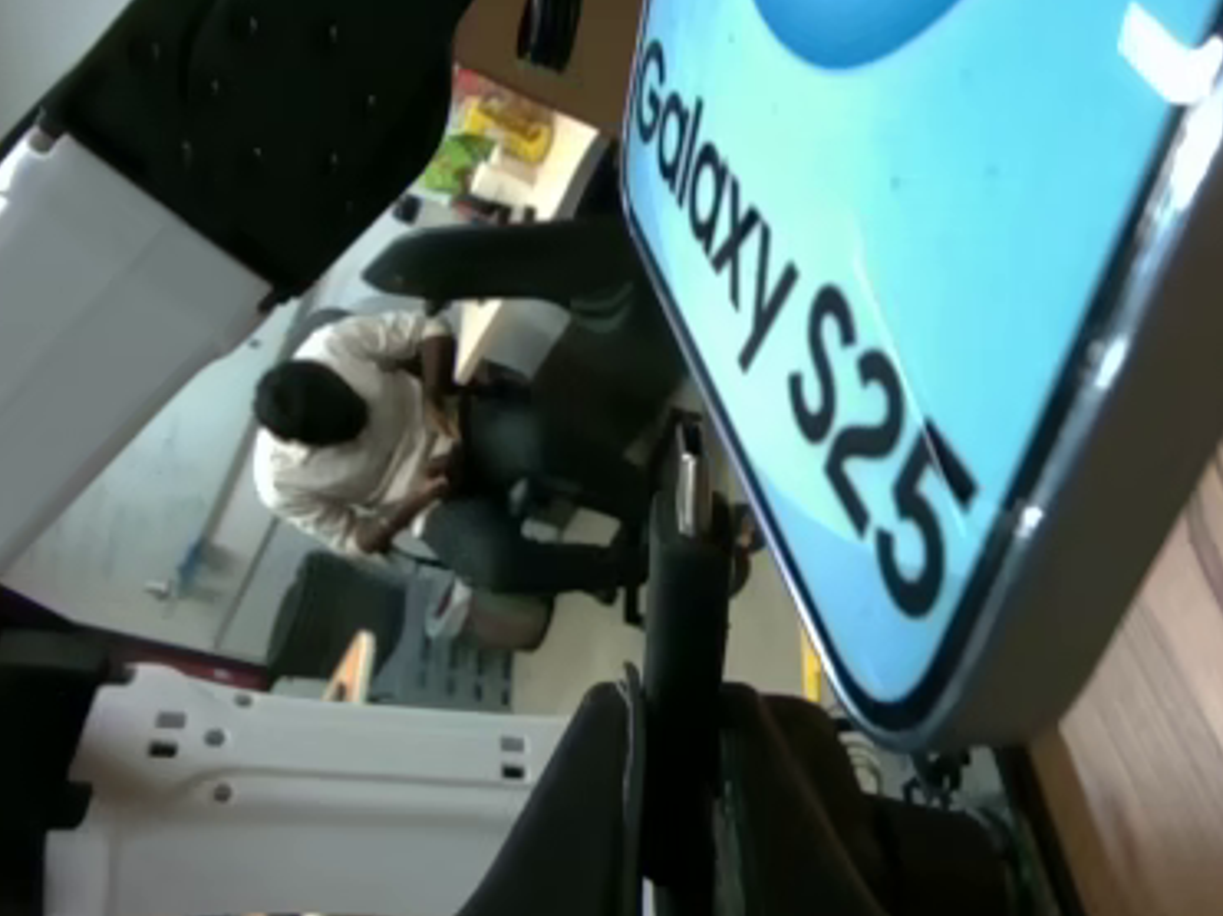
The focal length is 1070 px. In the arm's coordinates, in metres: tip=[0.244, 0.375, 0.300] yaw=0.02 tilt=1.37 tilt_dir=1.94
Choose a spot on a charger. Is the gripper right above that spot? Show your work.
Charger: pixel (684, 624)
Where the gripper would land: right of the image
Gap right in the image ≈ 0.012 m (measured in the arm's xy plane; from this camera angle, the point appears left of the landing spot)
Gap up in the image ≈ 0.003 m
Image right, in the arm's axes = (cos(yaw), sin(yaw)) = (cos(0.02), sin(0.02)) = (1.000, 0.020)
Image up, in the arm's axes = (-sin(yaw), cos(yaw)) = (-0.020, 1.000)
Move = gap right · image right + gap up · image up = 0.012 · (1.000, 0.020) + 0.003 · (-0.020, 1.000) = (0.012, 0.003) m
New position = tip + move = (0.244, 0.375) + (0.012, 0.003) = (0.256, 0.378) m
Length of the move = √(0.012² + 0.003²) = 0.012 m
Lined up (within 0.02 m)? 0.012 < 0.02, so yes
